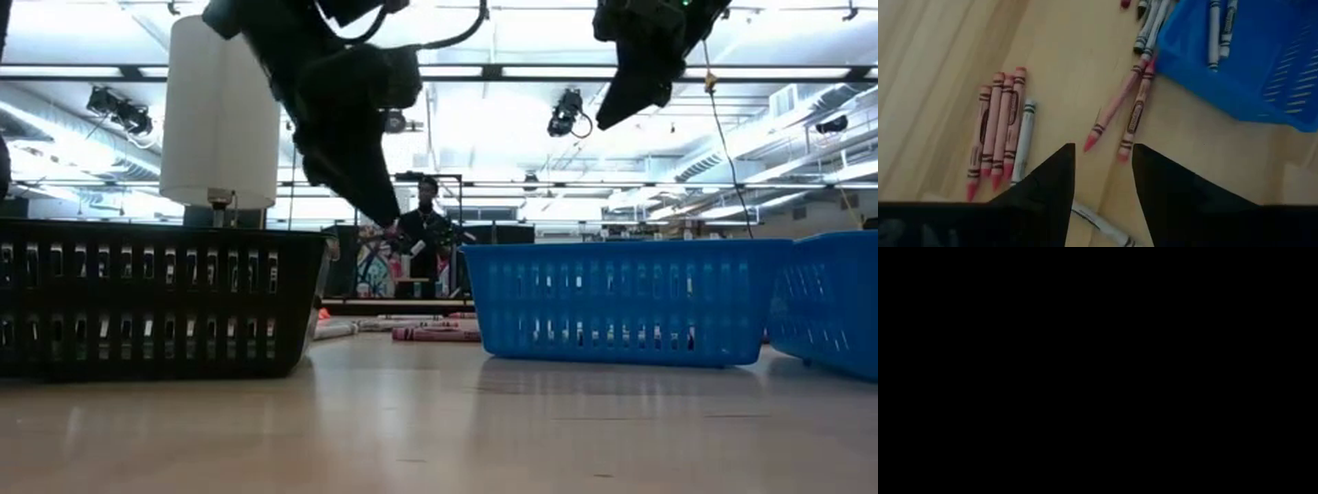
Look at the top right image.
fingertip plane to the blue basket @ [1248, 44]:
13.0 centimeters
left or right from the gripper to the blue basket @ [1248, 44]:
Right
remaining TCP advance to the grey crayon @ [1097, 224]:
5.0 centimeters
